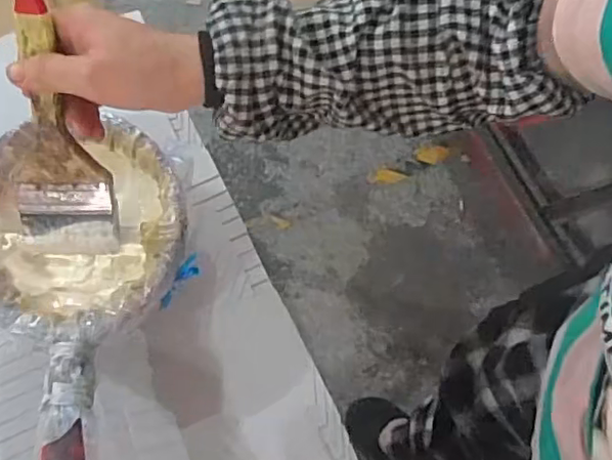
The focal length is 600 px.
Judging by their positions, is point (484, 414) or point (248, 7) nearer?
point (248, 7)

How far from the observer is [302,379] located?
54.5cm

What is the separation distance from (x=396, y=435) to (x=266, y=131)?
84.3cm

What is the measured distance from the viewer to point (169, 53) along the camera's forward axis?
1.172ft

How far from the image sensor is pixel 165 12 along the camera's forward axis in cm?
143.0

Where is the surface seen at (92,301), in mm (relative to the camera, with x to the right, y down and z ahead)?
(-183, 60, 491)

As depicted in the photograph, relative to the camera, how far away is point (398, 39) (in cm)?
36.5

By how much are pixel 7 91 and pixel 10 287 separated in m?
0.254

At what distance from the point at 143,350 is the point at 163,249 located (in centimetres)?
11.6

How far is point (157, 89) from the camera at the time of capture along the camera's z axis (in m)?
0.366

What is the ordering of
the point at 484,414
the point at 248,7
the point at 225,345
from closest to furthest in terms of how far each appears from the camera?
1. the point at 248,7
2. the point at 225,345
3. the point at 484,414

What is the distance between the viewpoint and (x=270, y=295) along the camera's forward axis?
1.858 feet

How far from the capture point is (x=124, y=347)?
0.520m

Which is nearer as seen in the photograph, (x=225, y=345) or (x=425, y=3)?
(x=425, y=3)

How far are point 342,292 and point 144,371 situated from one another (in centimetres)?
76.0

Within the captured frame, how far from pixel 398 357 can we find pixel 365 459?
201mm

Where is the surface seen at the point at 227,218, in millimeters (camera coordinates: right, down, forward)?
(-78, -11, 574)

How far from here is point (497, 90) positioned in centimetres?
36.8

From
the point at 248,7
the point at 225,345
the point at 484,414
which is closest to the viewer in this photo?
the point at 248,7

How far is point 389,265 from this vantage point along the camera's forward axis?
1.281 metres

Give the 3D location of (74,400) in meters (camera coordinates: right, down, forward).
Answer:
(-0.165, 0.119, 0.408)

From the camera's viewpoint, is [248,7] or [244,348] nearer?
[248,7]

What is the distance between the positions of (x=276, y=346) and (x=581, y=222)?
80.1 cm
